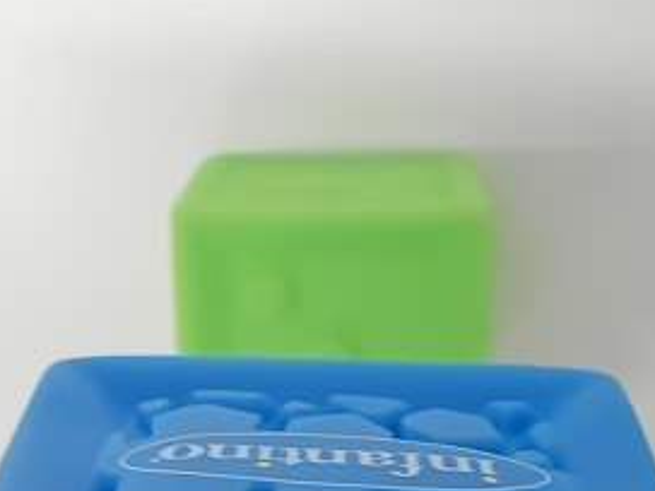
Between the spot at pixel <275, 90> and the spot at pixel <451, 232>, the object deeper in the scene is the spot at pixel <275, 90>.
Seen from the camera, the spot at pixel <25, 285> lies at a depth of 26.2 cm.
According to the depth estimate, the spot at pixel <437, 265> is 20.7 cm from the camera.
